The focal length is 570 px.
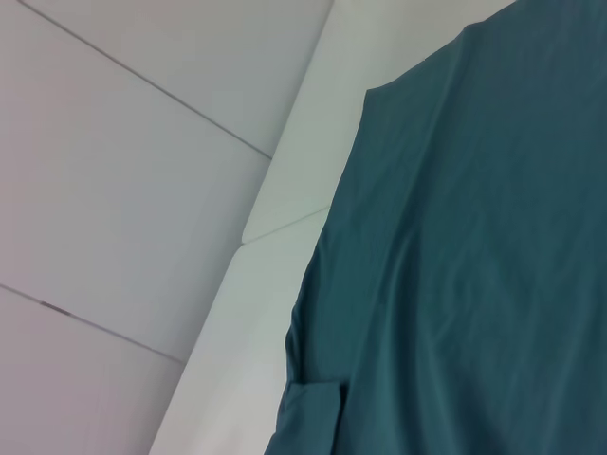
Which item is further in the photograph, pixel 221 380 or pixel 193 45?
pixel 193 45

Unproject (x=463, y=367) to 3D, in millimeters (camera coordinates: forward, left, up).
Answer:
(388, -103, -92)

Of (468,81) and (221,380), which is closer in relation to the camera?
(468,81)

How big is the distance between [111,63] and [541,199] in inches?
30.27

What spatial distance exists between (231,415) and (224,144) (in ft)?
1.68

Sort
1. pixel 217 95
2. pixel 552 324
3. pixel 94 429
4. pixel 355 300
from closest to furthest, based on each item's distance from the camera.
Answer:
pixel 552 324, pixel 355 300, pixel 94 429, pixel 217 95

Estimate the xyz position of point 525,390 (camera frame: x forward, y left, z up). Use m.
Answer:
(0.338, -0.126, -0.094)

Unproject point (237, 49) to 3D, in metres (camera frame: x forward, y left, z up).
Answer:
(1.053, 0.131, 0.329)

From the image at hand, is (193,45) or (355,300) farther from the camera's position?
(193,45)

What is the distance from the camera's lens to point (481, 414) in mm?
356

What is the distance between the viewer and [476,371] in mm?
377

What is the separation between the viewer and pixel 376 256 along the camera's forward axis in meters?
0.55

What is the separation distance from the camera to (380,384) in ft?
1.47

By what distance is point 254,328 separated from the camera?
734 millimetres

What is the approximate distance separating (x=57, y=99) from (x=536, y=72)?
0.72 m

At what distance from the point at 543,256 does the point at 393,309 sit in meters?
0.13

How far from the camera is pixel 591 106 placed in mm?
406

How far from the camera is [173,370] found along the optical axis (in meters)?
0.95

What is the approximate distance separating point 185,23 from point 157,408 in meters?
0.65

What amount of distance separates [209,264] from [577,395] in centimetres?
75.0

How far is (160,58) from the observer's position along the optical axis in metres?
0.98

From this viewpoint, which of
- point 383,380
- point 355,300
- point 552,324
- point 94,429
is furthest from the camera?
point 94,429

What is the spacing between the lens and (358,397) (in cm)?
46.6
